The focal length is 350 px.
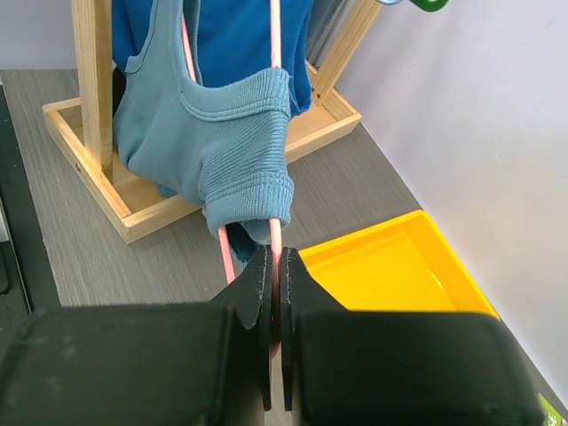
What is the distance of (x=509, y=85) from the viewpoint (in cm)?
59.9

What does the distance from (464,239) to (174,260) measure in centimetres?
58.9

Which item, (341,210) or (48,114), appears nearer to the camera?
(48,114)

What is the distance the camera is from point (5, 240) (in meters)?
0.440

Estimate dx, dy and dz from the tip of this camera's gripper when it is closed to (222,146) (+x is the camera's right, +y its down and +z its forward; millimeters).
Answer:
(-27, -49, 15)

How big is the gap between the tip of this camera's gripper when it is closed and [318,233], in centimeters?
49.1

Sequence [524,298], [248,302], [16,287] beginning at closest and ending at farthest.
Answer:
[248,302] < [16,287] < [524,298]

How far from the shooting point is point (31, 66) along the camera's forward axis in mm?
602

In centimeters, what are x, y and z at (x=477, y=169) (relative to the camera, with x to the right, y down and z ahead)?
(37.8, -8.4, 68.0)

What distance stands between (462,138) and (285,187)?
66.2 cm

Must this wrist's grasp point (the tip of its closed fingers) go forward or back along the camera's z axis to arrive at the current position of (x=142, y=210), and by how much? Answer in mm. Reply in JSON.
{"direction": "forward", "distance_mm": 332}

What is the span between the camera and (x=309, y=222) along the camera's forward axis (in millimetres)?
643

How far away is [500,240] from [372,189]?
0.269m

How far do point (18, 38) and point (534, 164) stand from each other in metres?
0.896

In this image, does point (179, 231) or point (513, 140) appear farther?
point (513, 140)

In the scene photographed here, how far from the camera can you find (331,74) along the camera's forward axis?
742 mm

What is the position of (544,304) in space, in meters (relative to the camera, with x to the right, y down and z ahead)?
(0.483, 0.172, 0.640)

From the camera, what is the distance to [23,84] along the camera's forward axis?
572mm

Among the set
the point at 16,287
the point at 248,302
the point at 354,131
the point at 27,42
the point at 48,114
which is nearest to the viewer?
the point at 248,302

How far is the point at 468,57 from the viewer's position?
2.104 ft

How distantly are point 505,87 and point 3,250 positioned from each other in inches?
31.74

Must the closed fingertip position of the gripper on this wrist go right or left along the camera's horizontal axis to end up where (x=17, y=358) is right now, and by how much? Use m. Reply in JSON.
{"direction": "left", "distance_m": 0.022}

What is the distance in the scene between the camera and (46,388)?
0.098 ft

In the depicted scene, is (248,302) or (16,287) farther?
(16,287)

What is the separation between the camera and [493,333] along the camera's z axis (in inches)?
1.30

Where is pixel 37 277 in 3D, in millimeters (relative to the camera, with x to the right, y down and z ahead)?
(-314, 82, 436)

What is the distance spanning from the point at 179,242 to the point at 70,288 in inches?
6.02
